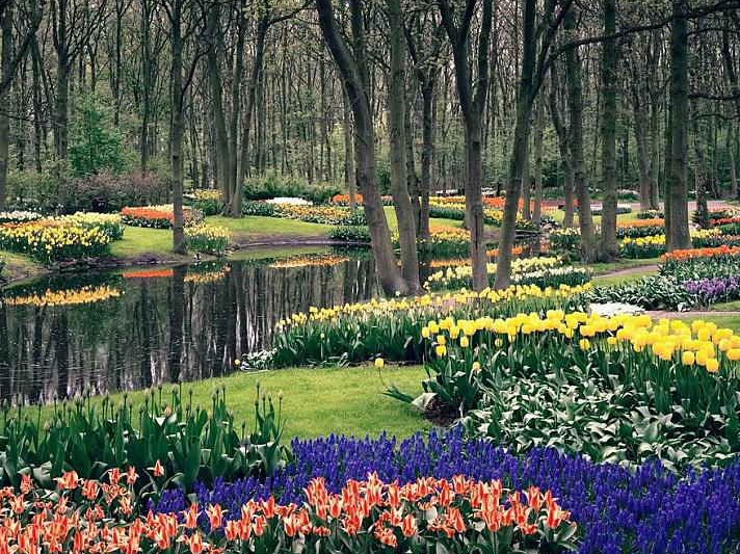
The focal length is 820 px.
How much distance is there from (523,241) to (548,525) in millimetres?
28629

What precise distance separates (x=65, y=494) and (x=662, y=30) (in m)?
35.4

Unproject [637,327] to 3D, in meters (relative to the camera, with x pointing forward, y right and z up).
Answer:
(6.63, 2.13, -0.41)

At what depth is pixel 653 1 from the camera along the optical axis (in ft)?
50.6

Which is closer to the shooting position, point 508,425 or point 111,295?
point 508,425

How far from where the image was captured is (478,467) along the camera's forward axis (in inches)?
179

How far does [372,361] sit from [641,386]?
4.29 m

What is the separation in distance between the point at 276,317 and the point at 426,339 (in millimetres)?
6985

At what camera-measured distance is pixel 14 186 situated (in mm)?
34958

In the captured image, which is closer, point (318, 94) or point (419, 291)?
point (419, 291)

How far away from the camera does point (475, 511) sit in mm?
3883

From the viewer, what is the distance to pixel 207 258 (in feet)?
90.3

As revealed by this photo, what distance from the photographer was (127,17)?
54.4 meters

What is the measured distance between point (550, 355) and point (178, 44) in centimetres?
2107

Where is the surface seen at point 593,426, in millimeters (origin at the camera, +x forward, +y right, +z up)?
(5603, 1513, -1012)

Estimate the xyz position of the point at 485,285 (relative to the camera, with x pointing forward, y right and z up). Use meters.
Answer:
(12.73, 1.78, -0.13)

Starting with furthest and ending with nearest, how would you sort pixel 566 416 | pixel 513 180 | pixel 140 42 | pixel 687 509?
pixel 140 42 > pixel 513 180 > pixel 566 416 > pixel 687 509

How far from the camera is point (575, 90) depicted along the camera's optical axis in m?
20.1

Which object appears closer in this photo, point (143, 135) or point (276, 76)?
point (143, 135)

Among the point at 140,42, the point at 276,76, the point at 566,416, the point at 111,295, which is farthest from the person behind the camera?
the point at 276,76

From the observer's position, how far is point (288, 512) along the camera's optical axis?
3877 millimetres

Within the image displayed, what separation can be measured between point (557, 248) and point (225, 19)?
23.9 meters

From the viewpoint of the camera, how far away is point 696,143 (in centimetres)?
2813
